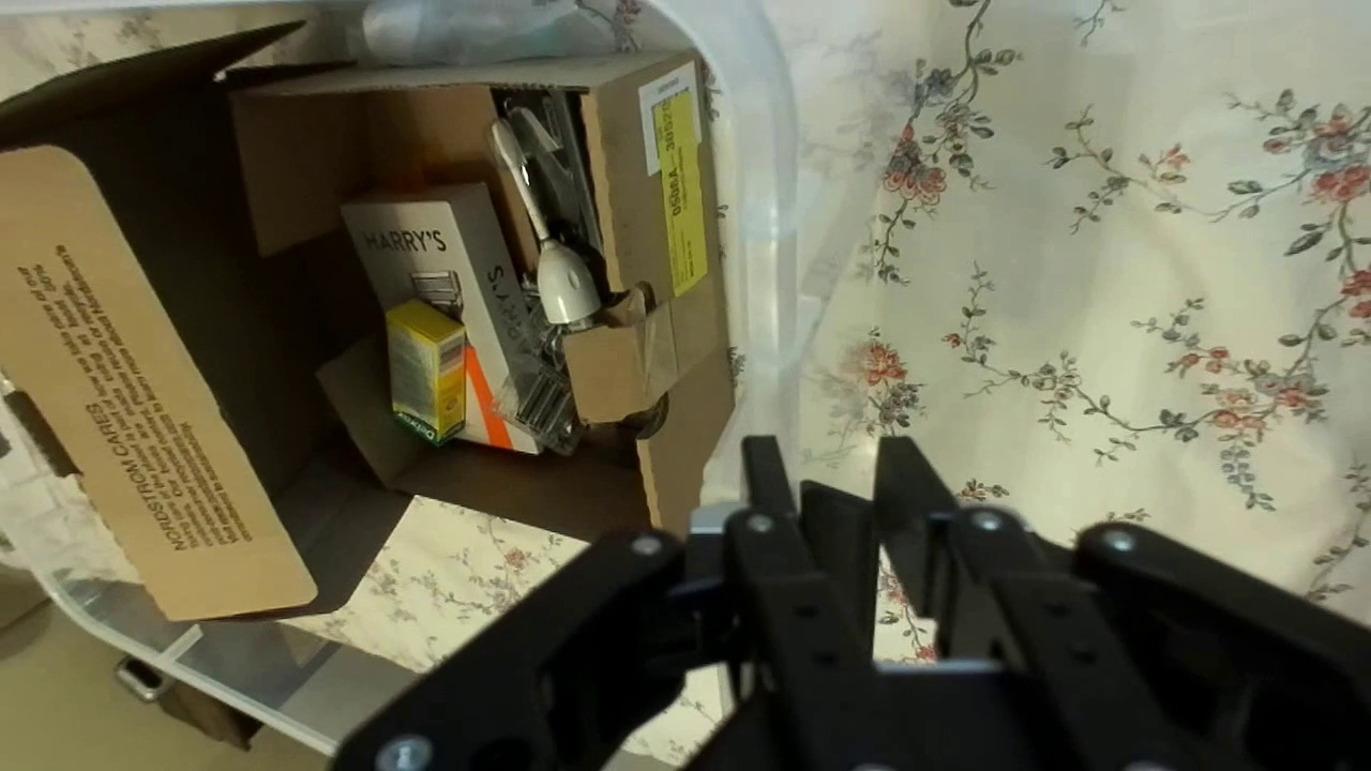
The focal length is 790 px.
**hey which is further back, the flat white carton at pixel (412, 241) or the yellow label at pixel (682, 203)**
My answer is the flat white carton.

**Exceeds 10 cm in width: the small boxy yellow carton at pixel (422, 368)? Reply YES or NO.**
NO

**how long the small boxy yellow carton at pixel (422, 368) in real life**
About 10.6 cm.

**What's the camera's distance to the small boxy yellow carton at pixel (422, 368)?**
The depth is 54.1 cm.

